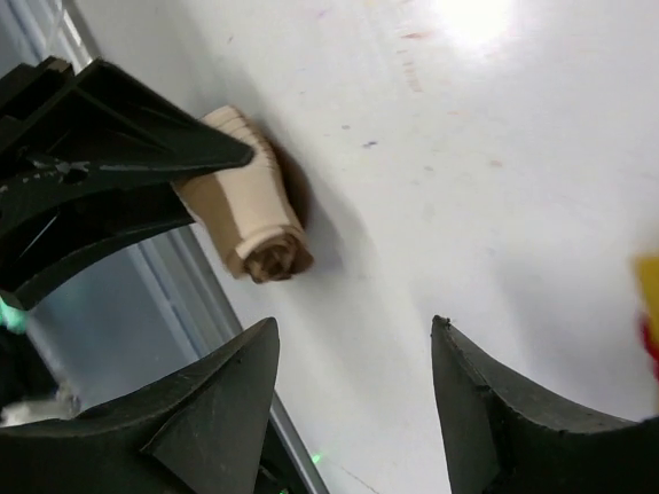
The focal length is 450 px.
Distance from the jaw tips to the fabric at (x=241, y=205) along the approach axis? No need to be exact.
8 cm.
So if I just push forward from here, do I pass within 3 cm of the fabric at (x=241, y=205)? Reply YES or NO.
NO.
